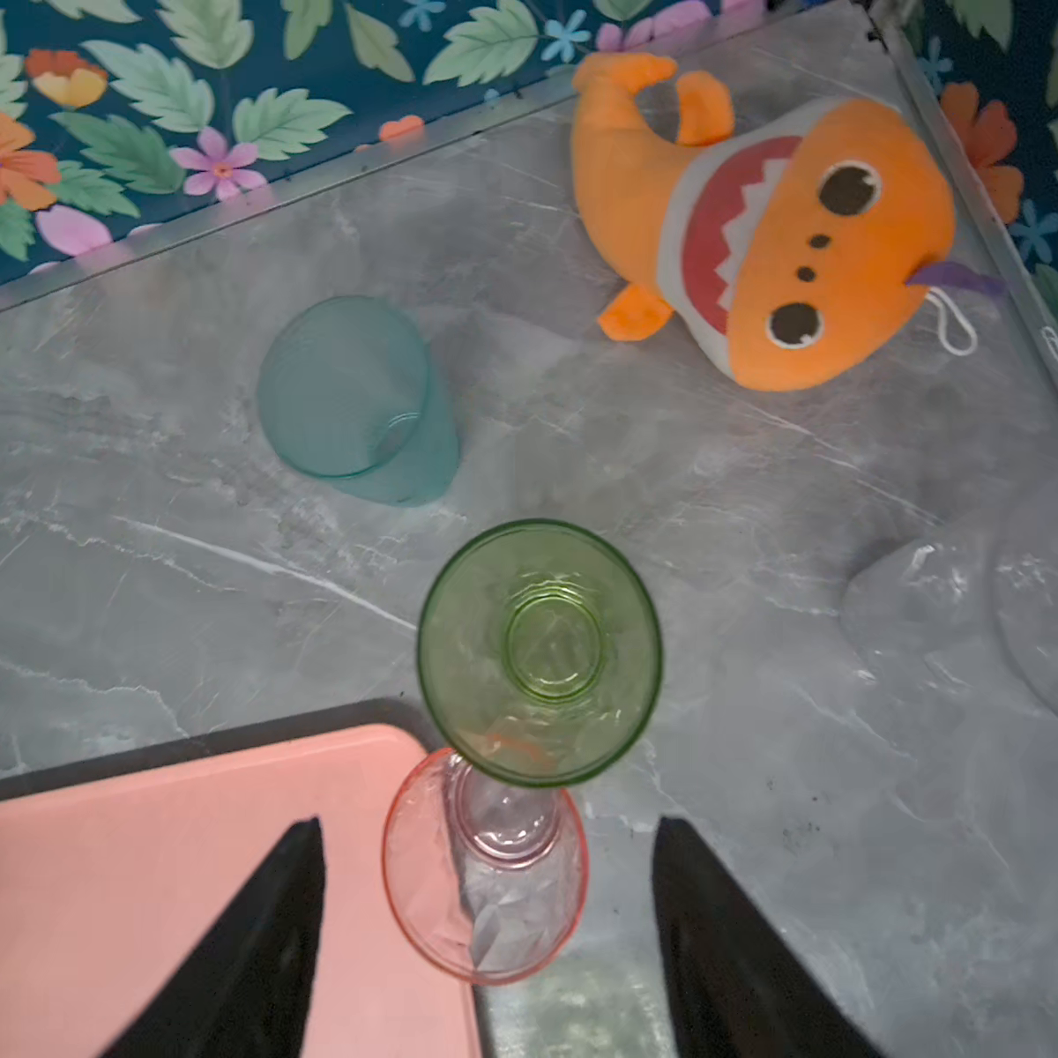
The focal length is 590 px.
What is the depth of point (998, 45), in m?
0.36
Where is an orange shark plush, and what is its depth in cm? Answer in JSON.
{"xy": [776, 233], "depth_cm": 26.6}
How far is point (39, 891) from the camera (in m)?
0.35
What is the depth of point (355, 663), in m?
0.35
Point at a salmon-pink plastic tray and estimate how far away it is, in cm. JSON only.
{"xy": [88, 879], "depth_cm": 34.9}
